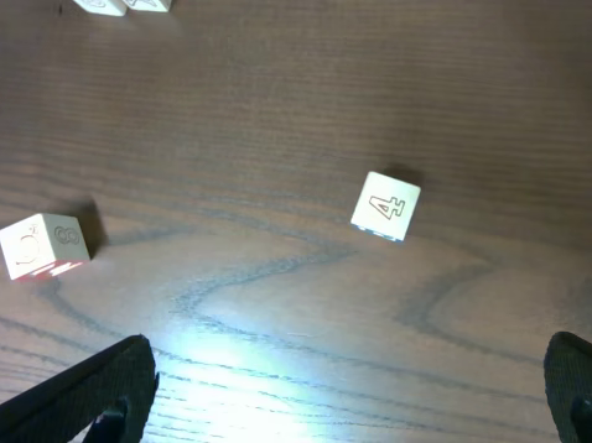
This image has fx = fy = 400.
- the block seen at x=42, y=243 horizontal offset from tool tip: Left: 7 inches
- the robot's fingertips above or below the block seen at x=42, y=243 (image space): Below
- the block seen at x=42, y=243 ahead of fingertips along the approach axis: 5 inches
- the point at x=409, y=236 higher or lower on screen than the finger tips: Higher
